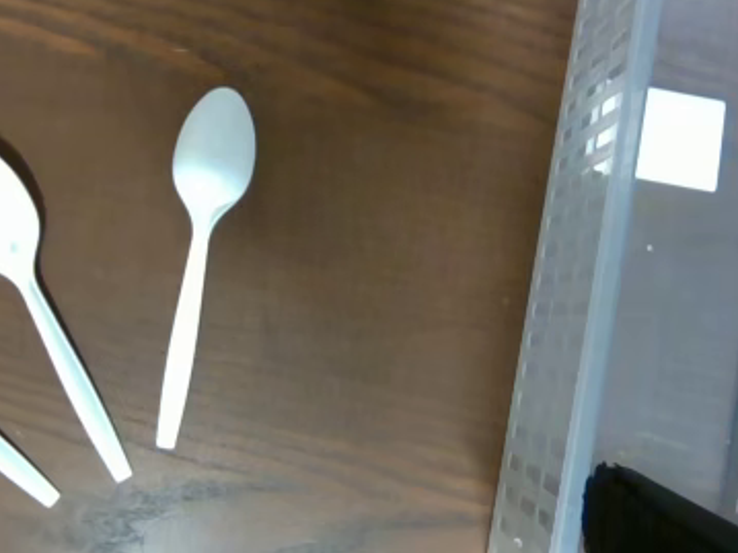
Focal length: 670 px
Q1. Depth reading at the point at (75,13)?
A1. From where the picture was taken, the point at (75,13) is about 29.8 cm away.

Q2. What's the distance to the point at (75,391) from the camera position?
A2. From the viewpoint of this photo, the point at (75,391) is 28.7 cm away.

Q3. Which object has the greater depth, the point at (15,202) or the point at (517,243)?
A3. Of the point at (15,202) and the point at (517,243), the one with the larger depth is the point at (517,243).

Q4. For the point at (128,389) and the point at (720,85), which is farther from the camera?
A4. Between the point at (720,85) and the point at (128,389), the one that lies farther from the camera is the point at (720,85).

